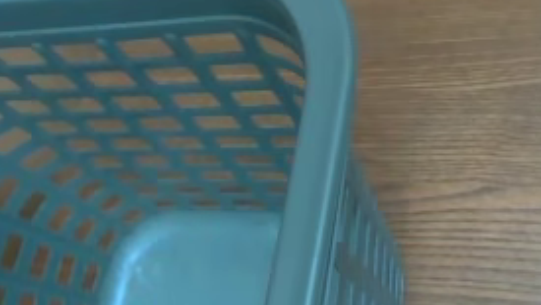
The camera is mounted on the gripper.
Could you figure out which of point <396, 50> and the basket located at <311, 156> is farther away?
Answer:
point <396, 50>
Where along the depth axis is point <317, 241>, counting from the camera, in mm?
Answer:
187 mm
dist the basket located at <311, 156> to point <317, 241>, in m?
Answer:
0.027 m
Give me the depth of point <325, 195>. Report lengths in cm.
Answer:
19.2 cm
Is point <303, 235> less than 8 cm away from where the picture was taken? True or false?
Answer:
false
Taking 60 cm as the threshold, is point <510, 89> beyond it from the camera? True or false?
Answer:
false
